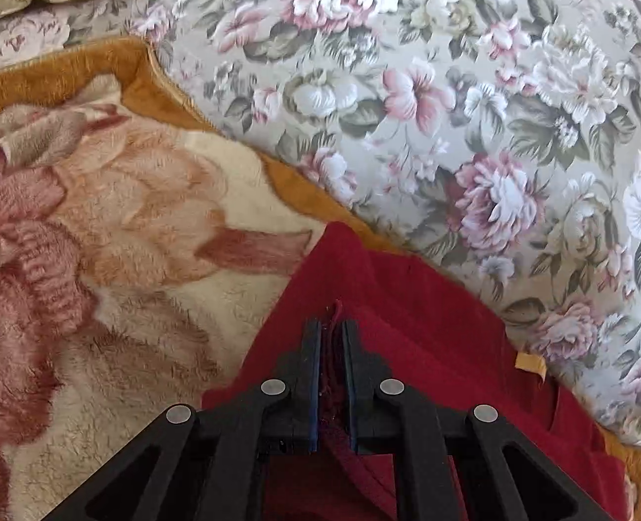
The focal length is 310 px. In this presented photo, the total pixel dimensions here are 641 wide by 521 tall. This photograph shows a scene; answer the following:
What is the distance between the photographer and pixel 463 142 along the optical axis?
0.214 metres

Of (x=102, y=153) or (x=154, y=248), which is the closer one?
(x=154, y=248)

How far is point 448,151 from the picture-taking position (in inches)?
8.62

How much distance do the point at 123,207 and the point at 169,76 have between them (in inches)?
9.08

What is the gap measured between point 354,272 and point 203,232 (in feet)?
0.319

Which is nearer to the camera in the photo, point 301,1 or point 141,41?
point 301,1

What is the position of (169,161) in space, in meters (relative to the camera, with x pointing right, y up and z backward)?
(-0.116, 0.075, -0.205)

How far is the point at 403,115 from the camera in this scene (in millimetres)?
224

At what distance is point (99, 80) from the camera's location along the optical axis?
23.8 cm

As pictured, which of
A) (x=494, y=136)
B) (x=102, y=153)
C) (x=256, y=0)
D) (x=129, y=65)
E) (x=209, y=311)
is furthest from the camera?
(x=129, y=65)

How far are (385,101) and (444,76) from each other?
2.26 inches

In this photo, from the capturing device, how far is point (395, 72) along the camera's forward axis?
0.714ft

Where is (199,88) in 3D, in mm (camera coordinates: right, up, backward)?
(-136, 190, -281)

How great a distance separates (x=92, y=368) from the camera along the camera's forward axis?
10.2 centimetres

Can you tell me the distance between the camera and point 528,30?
0.171m

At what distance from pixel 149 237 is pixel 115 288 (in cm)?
4.1

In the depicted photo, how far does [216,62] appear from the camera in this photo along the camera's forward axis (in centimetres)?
26.2

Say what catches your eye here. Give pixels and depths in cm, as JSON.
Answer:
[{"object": "floral bedspread", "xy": [480, 107], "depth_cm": 20.4}, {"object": "dark red garment", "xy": [412, 329], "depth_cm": 18.2}]
